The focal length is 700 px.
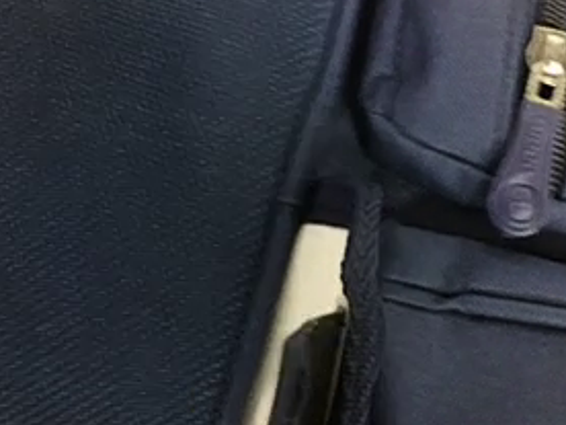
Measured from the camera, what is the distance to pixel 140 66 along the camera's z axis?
0.152 metres

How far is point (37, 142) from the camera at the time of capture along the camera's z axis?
15.0 centimetres

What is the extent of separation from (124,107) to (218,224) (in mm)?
34

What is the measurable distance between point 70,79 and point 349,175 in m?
0.067

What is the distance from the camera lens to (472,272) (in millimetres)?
150

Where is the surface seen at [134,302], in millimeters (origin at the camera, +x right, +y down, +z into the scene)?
(-31, 19, 143)

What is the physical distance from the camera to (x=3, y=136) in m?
0.150

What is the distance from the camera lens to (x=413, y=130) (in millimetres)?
156

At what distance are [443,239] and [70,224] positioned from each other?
82mm

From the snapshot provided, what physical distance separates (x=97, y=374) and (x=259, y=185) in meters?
0.053

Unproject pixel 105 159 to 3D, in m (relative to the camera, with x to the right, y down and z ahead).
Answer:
(-0.039, -0.012, 0.149)

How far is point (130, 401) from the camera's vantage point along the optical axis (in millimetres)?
139

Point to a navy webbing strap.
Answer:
[355, 372]

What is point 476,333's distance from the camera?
147 millimetres

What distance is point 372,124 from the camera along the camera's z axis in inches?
6.18
